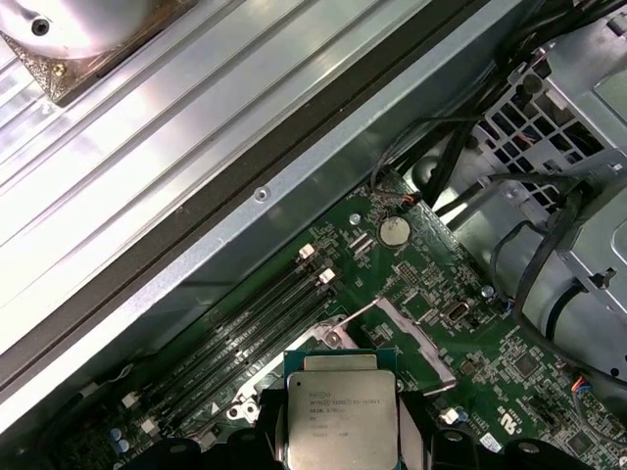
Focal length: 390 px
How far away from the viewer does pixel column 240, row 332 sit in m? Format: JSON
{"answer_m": 0.262}
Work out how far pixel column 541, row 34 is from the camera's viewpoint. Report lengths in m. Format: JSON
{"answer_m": 0.193}
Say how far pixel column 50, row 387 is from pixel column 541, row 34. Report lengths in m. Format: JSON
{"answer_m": 0.257}
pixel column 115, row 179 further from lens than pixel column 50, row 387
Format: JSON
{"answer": true}
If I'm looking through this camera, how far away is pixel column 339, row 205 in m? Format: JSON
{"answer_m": 0.268}
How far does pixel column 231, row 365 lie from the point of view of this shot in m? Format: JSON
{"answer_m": 0.259}
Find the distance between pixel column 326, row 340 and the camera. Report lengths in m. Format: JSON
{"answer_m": 0.256}
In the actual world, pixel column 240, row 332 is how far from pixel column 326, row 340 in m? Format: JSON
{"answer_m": 0.058}
